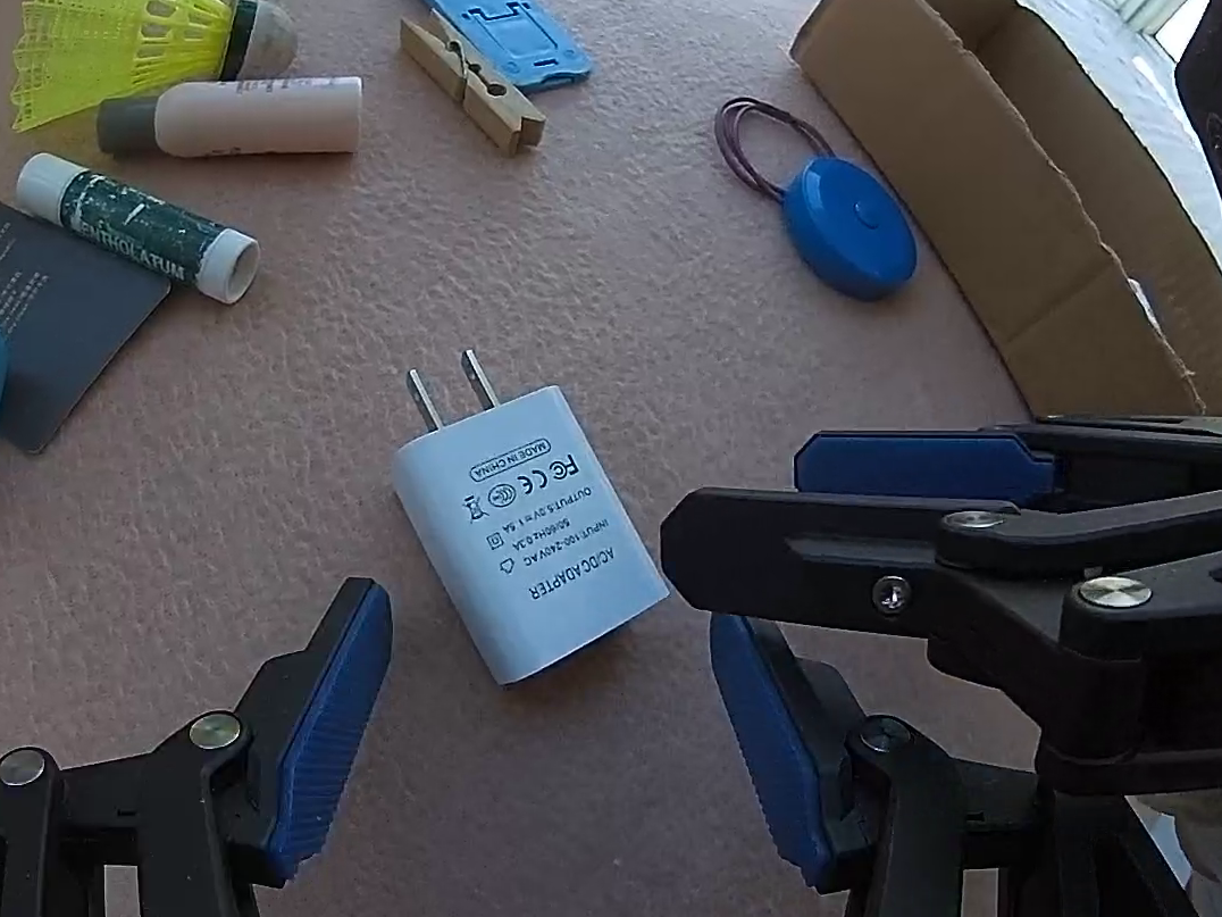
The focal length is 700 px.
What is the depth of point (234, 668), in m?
0.117
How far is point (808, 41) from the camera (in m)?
0.244
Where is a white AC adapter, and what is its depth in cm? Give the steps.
Pixel: (533, 544)
Endpoints: (424, 548), (595, 456)
Apparent size = √((595 − 424)² + (548 − 456)²) = 194 px
Real size ≈ 3.6 cm
Depth = focal length × real size / apparent size = 700 × 3.6 / 194 = 13.0 cm
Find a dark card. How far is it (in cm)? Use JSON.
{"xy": [66, 303], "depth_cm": 13.2}
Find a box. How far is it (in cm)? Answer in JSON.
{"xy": [1037, 196], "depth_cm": 18.0}
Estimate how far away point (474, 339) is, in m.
0.161
